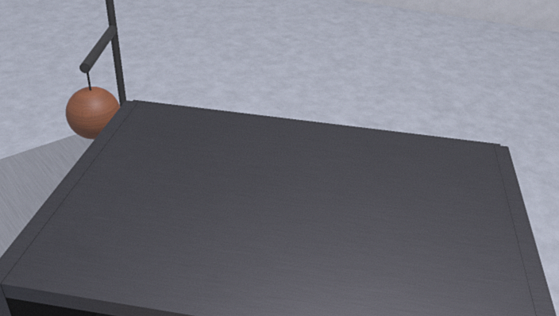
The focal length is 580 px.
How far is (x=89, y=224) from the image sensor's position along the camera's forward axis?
42.1 centimetres

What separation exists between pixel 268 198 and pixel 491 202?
177mm

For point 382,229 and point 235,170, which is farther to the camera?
point 235,170

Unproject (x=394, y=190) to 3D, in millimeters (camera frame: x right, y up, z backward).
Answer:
(93, -26, -468)

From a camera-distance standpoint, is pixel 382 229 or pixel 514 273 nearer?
pixel 514 273

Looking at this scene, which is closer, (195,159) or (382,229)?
(382,229)

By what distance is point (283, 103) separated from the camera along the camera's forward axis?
106.40 inches

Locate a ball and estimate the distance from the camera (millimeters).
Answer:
[90, 111], 693 millimeters

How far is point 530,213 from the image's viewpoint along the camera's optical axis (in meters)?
2.112

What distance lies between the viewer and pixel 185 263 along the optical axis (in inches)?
15.44

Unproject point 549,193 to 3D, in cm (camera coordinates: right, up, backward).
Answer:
(103.8, -13.5, -221.7)

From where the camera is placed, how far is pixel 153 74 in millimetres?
2894

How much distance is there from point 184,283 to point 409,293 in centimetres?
14.7

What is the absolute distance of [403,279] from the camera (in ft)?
1.275

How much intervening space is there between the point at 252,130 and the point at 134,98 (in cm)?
227.0

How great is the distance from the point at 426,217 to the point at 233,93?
237.5cm

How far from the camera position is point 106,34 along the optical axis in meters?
0.778

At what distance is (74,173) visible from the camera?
0.468 metres
